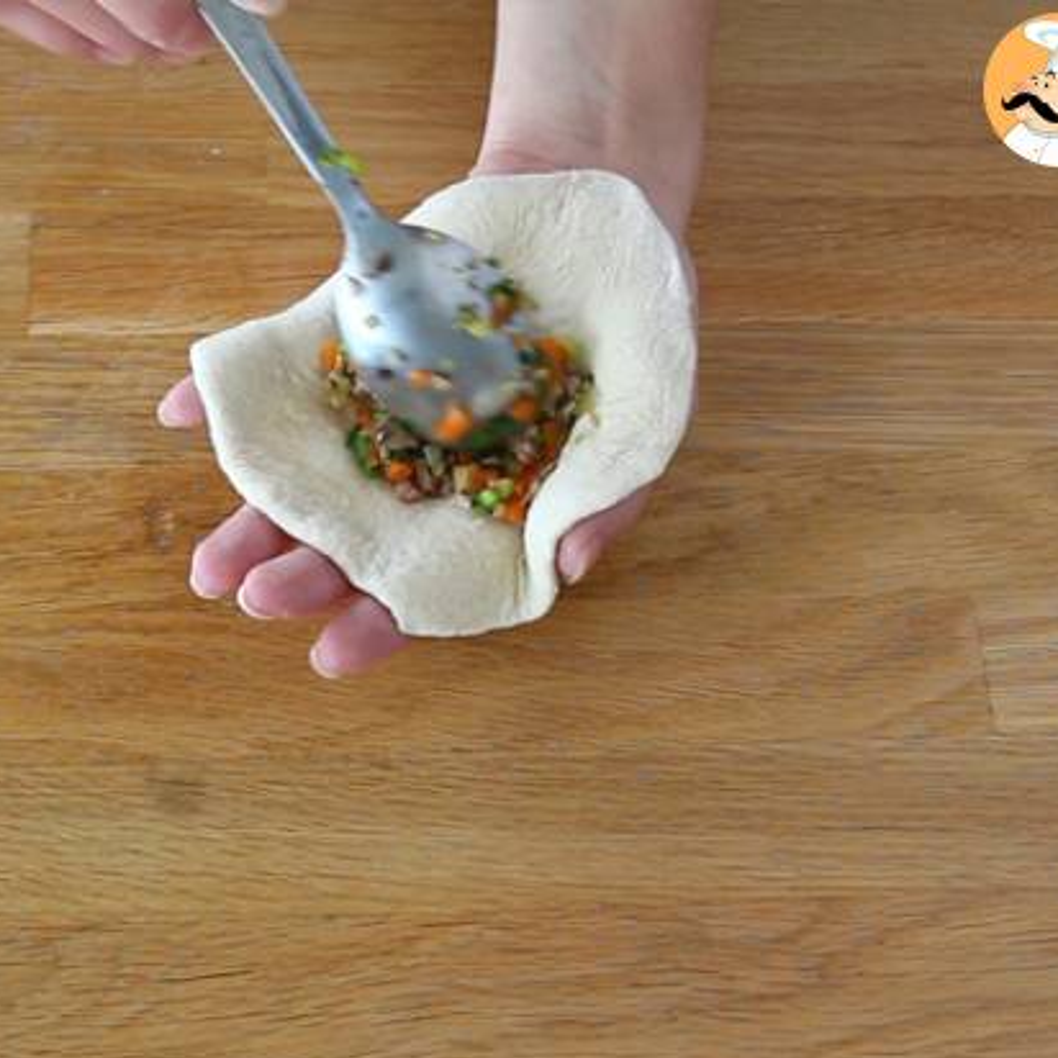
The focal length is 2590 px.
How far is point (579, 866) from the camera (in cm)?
71.8
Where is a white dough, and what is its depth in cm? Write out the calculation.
Pixel: (445, 540)
Edges: (286, 530), (681, 263)
Size in the image = √((681 - 286)² + (530 - 263)²) = 477 px
Physical size ≈ 13.6 cm
Depth = focal length · physical size / size in the image = 2590 · 13.6 / 477 = 73.8 cm
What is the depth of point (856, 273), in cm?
81.2
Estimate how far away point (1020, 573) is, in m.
0.764
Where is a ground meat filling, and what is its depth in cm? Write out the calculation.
Pixel: (484, 450)
Edges: (350, 450), (589, 401)
Size in the image = √((589 - 350)² + (450 - 401)²) = 244 px
Physical size ≈ 7.0 cm
Depth = focal length · physical size / size in the image = 2590 · 7.0 / 244 = 74.3 cm
